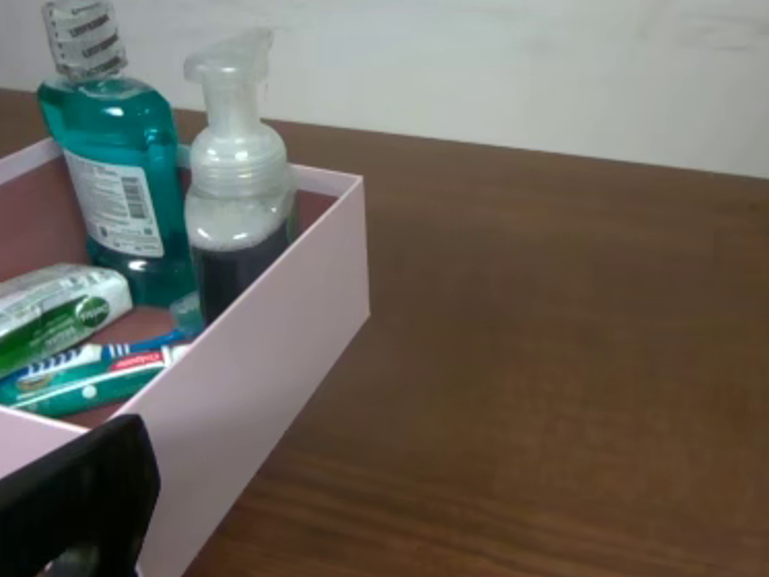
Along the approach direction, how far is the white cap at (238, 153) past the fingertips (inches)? The white cap at (238, 153) is 8.1 inches ahead.
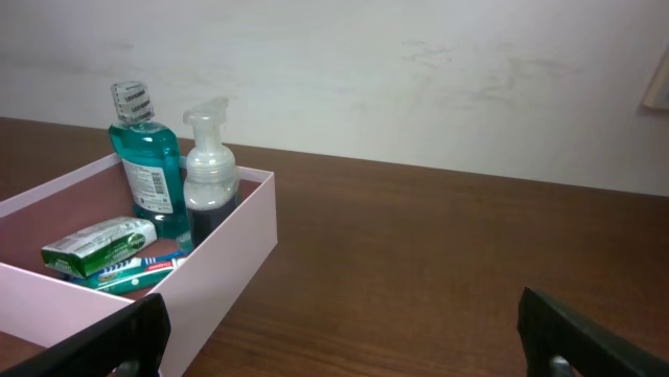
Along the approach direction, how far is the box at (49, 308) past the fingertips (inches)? The box at (49, 308) is 4.0 inches ahead.
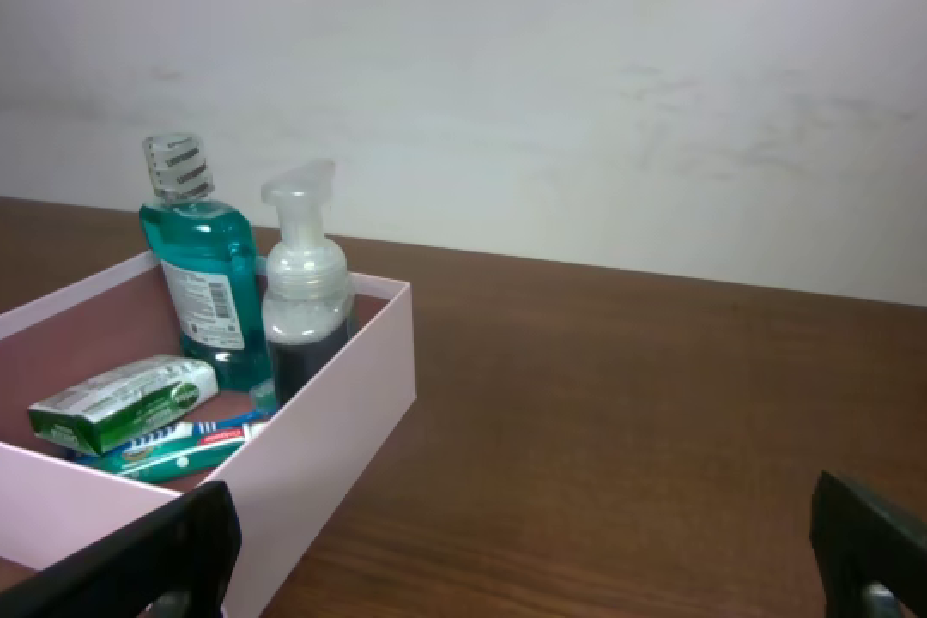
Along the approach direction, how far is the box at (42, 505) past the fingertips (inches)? The box at (42, 505) is 4.0 inches ahead.
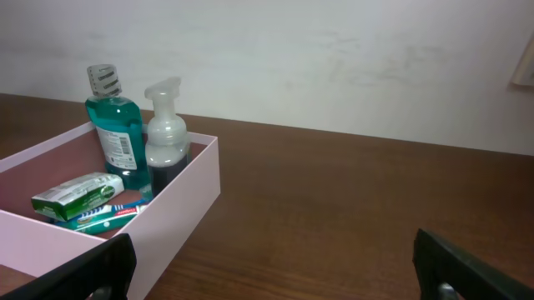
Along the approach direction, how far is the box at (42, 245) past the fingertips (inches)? The box at (42, 245) is 3.9 inches ahead.
